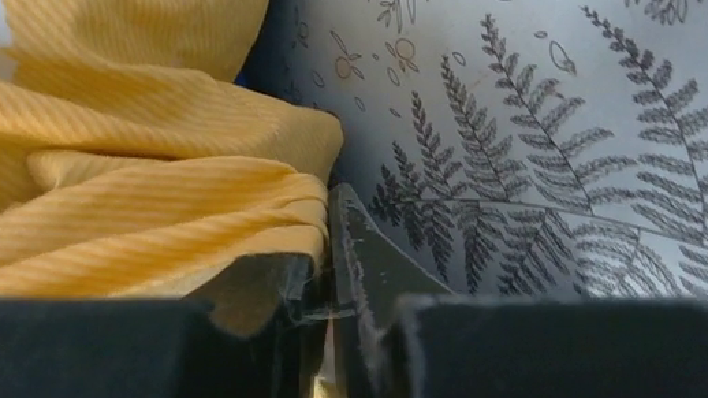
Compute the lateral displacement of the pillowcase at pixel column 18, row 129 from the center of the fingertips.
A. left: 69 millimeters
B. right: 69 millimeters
A
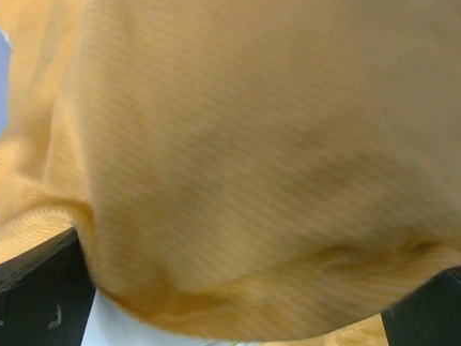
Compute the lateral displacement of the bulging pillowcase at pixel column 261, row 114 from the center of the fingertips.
right: 7 millimeters
